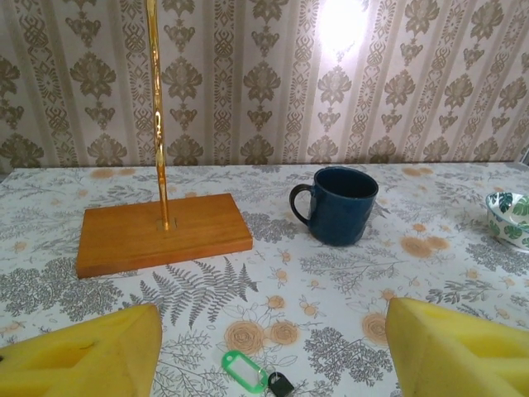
**Question:** How should I move — left/right, up/down — so the gripper aims at the green tag at column 245, row 370? Give it in centimeters. Return JSON. Count right and up as positive.
**Answer:** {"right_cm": -2, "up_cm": -20}

**Question:** My fingers vs the dark blue mug at column 343, row 205: how far apart, left to right? Give it in centimeters. Return JSON. Count right as positive.
**Answer:** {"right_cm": 9}

**Question:** how far do I still have to push forward to be even with the green tag at column 245, row 370
Give it in centimeters. Return JSON.
**Answer:** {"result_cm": 13}

